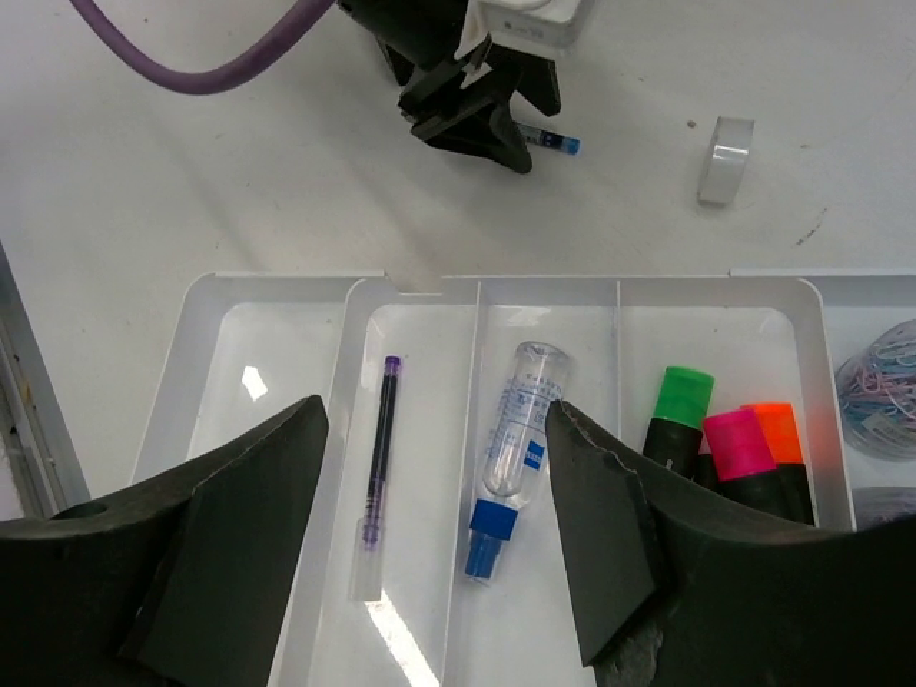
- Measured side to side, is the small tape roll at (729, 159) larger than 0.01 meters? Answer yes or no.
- Yes.
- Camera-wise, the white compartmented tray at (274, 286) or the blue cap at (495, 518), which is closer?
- The blue cap is closest.
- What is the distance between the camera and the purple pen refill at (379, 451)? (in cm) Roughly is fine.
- Around 33 centimeters.
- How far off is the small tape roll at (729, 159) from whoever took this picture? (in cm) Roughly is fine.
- The camera is 33 centimeters from the small tape roll at (729, 159).
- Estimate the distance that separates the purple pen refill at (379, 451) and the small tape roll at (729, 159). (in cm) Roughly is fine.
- 27 centimeters
